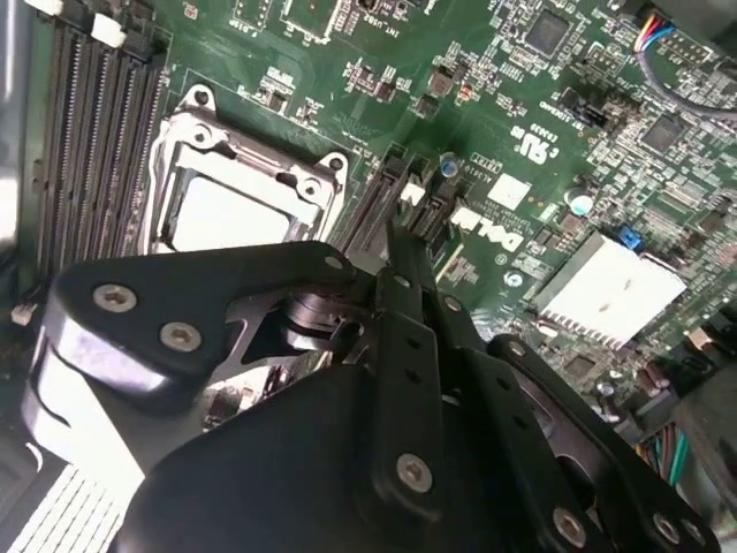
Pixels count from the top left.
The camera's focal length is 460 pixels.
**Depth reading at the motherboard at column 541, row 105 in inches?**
Seen from the camera, the motherboard at column 541, row 105 lies at a depth of 6.5 inches.

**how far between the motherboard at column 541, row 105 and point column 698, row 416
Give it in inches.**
From the motherboard at column 541, row 105 to point column 698, row 416 it is 5.9 inches.

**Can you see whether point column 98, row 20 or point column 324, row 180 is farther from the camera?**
For point column 98, row 20 versus point column 324, row 180, the deeper object is point column 324, row 180.

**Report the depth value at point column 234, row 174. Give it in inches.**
Point column 234, row 174 sits 7.1 inches from the camera.

